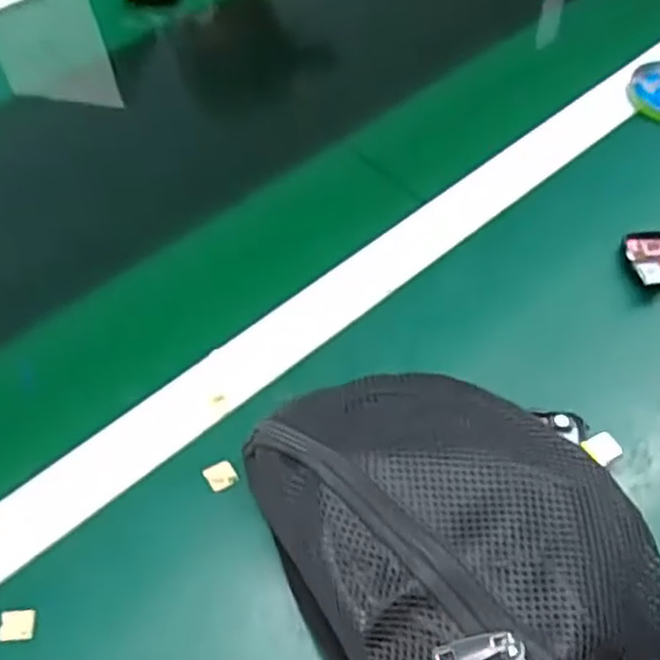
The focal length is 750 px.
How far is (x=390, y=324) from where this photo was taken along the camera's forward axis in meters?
0.51

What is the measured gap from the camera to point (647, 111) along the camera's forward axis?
64.6 centimetres

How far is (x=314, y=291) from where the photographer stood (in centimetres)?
52.9

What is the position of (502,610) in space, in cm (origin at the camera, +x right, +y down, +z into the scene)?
(7.5, 12.1, 30.3)

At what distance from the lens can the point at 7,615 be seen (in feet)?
1.29

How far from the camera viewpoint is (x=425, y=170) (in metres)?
0.89

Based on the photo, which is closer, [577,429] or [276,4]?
[577,429]

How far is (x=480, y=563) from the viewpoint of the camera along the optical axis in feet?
1.04

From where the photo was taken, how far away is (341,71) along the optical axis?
1413 mm

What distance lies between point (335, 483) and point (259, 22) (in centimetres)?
111.3

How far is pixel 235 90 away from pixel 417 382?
103.4 centimetres

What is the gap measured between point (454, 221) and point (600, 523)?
0.950 feet

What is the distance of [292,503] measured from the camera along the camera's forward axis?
0.38m

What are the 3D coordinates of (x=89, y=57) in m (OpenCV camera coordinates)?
(-0.236, -0.263, 0.874)

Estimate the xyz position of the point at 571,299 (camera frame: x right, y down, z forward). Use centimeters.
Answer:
(17.2, -2.0, 53.1)

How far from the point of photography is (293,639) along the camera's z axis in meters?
0.38

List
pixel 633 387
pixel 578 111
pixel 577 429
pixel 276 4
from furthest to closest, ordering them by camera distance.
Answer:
pixel 276 4 > pixel 578 111 > pixel 633 387 > pixel 577 429

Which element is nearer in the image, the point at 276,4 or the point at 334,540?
the point at 334,540

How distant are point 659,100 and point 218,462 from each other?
0.47 metres

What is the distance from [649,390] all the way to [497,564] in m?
0.26

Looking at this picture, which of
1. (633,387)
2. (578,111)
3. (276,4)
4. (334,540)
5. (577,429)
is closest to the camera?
(334,540)

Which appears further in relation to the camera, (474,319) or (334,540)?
(474,319)
